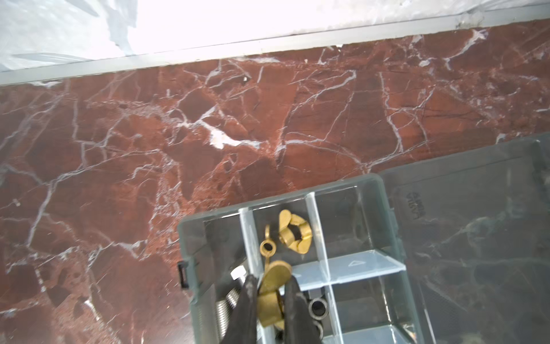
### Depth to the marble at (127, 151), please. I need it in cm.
25.1 cm

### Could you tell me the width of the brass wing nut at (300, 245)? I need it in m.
0.039 m

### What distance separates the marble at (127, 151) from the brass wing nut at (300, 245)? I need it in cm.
24.4 cm

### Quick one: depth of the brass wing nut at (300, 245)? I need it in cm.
21.0 cm

